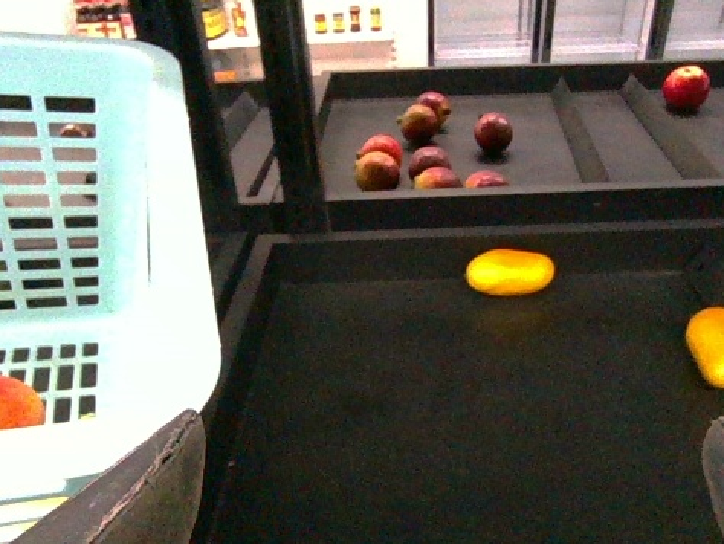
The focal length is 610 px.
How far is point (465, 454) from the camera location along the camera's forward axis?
60.4 cm

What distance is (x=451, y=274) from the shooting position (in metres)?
0.877

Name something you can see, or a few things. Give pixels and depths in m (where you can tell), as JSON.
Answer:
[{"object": "black post", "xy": [283, 63]}, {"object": "basket", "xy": [54, 231], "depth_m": 0.395}, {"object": "tray", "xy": [434, 414], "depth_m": 0.656}]

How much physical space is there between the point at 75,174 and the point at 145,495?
13.48 inches

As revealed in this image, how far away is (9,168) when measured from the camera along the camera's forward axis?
36.6 centimetres

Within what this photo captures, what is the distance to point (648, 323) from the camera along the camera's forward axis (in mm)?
764

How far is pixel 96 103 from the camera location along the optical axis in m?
0.360

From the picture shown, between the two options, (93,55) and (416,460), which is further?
(416,460)

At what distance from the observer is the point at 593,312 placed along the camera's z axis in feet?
2.599

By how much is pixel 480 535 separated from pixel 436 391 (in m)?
0.193

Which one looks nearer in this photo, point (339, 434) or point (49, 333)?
point (49, 333)

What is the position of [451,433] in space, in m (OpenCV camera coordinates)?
(0.095, 0.171, 0.632)

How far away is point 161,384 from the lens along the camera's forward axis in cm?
18.5

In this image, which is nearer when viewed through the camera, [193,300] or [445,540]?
[193,300]

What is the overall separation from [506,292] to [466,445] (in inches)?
10.61

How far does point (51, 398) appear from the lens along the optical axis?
0.385 m

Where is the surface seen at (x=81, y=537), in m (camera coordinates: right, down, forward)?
(-0.033, 0.031, 0.071)

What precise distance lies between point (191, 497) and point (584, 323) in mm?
750
